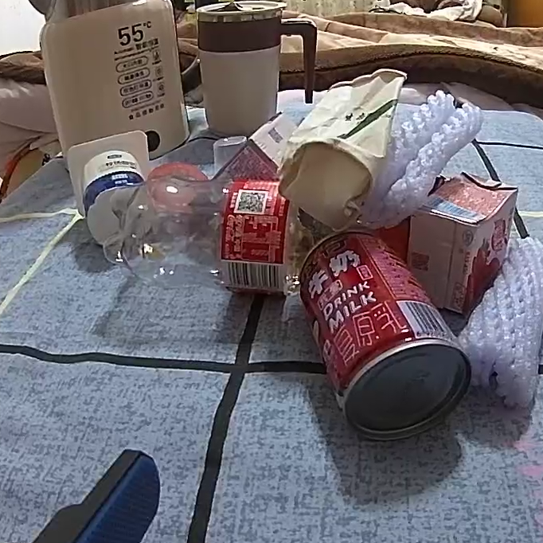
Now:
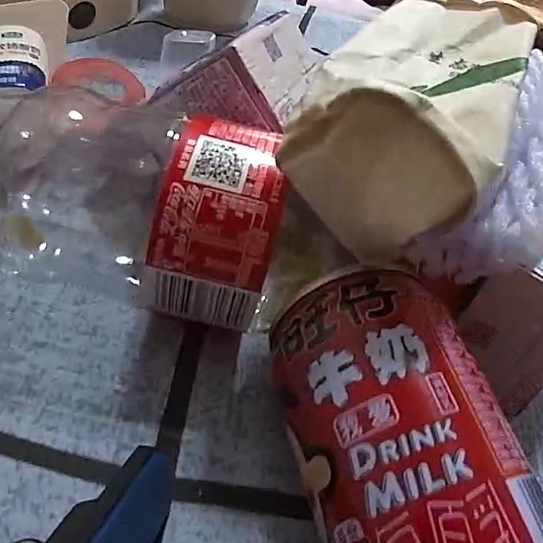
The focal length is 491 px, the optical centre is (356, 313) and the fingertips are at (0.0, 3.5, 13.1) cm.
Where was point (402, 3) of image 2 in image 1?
[329, 92]
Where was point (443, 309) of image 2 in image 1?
[379, 241]
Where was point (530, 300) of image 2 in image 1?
[436, 229]
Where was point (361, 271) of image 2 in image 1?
[334, 235]
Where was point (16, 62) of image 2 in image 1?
[122, 172]
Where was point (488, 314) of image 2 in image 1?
[419, 246]
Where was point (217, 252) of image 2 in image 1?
[257, 246]
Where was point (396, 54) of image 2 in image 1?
[327, 122]
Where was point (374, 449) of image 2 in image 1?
[332, 304]
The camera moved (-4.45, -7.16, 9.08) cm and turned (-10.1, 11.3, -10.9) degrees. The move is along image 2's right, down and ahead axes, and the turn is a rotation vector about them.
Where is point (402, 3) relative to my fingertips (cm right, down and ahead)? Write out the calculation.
In image 1: (329, 92)
Lens distortion: large, but it mostly cancels out here
Without the rotation = (329, 92) rotated by (10.1, -11.3, 10.9) degrees = (279, -40)
Parallax in x = 279 - 402 = -123 px
Pixels from centre = 279 - 356 = -77 px
Depth = (focal length * move right - pixels from centre * move ahead) / parallax = (491 * (-4.45) - (-77) * 9.08) / (-123) = (-2184.95 - (-699.16)) / (-123) = -1485.79 / (-123) = 12.1 cm
Right of the camera ~ 1.3 cm
Down from the camera ~ -9.0 cm
From the fingertips = (right, down, depth) - fingertips = (1.3, -9.0, 12.1) - (0.0, 3.5, 13.1) = (1.3, -12.5, -1.0) cm
Would the fingertips close on that exact spot? no
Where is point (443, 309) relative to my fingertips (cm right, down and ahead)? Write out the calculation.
In image 1: (379, 241)
Lens distortion: small
Without the rotation = (379, 241) rotated by (10.1, -11.3, 10.9) degrees = (303, 145)
Parallax in y = 145 - 309 = -164 px
Pixels from centre = 145 - 313 = -168 px
Depth = (focal length * move down - pixels from centre * move ahead) / parallax = (491 * (-7.16) - (-168) * 9.08) / (-164) = (-3515.56 - (-1525.44)) / (-164) = -1990.12 / (-164) = 12.1 cm
Right of the camera = (x - centre x) * depth / focal length = (443 - 356) * 12.1 / 491 = 2.1 cm
Down from the camera = (y - centre y) * depth / focal length = (309 - 313) * 12.1 / 491 = -0.1 cm
From the fingertips = (right, down, depth) - fingertips = (2.1, -0.1, 12.1) - (0.0, 3.5, 13.1) = (2.1, -3.6, -1.0) cm
Would the fingertips close on that exact spot? no
